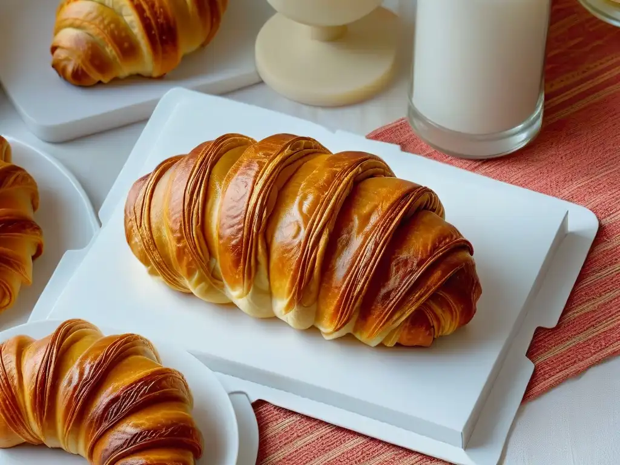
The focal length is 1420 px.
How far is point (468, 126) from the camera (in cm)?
70.4
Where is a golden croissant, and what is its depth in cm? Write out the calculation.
Location: (306, 240)
Edges: (129, 194), (479, 285)
Apparent size = sqrt((479 - 129)^2 + (285 - 194)^2) = 362 px
Physical size ≈ 15.5 cm
Distance = focal length * physical size / apparent size = 1420 * 15.5 / 362 = 60.8 cm
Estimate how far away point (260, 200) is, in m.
0.605
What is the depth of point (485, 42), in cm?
66.4
